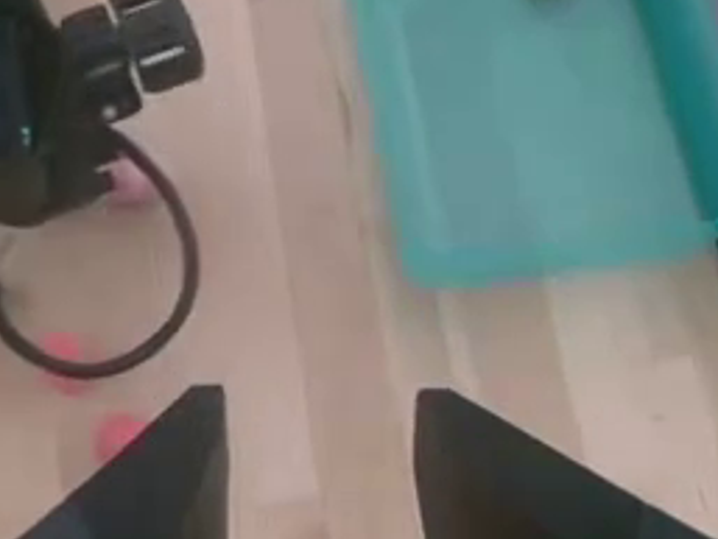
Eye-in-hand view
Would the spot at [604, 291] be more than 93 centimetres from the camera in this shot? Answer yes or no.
no
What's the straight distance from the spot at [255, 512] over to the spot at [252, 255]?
14.8 centimetres
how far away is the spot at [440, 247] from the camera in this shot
53.8 centimetres
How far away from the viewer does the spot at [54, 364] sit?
49.5 centimetres
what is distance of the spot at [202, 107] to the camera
56.4 centimetres
